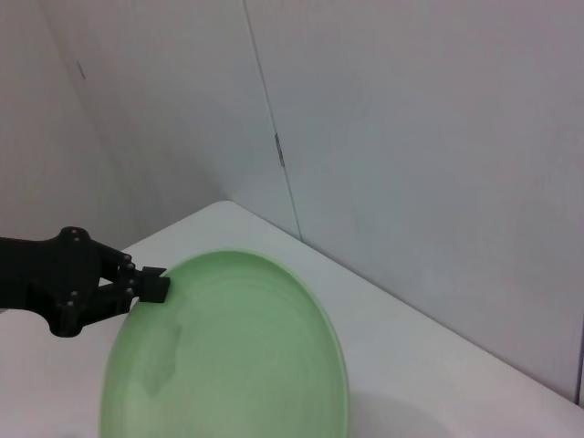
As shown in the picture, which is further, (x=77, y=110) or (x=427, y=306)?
(x=77, y=110)

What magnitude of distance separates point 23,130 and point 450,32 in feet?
3.236

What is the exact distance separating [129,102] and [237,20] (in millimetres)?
507

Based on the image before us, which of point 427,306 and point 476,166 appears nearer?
point 476,166

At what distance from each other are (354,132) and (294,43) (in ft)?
0.357

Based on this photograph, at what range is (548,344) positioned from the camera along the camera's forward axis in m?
0.484

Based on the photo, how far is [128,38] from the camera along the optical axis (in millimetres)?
906

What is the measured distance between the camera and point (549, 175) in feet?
1.311

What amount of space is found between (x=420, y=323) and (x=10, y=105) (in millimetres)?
925

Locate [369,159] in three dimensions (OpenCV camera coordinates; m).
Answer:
(0.071, -0.061, 0.555)

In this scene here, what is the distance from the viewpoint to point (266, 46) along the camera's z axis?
23.62 inches

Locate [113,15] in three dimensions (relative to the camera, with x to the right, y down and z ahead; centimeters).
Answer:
(-29.8, -33.1, 90.1)

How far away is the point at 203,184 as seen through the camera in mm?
961

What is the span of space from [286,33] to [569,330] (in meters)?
0.378

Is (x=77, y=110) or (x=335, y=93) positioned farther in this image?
(x=77, y=110)

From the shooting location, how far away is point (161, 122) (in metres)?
0.975

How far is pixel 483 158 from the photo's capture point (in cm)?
43.9

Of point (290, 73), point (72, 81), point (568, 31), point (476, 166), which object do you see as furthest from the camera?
point (72, 81)

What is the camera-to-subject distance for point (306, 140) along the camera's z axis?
632 mm

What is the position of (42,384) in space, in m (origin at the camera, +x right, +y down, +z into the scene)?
(-0.292, 0.188, 0.637)

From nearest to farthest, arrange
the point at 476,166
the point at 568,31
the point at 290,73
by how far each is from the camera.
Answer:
the point at 568,31
the point at 476,166
the point at 290,73

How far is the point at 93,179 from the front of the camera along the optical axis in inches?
49.24
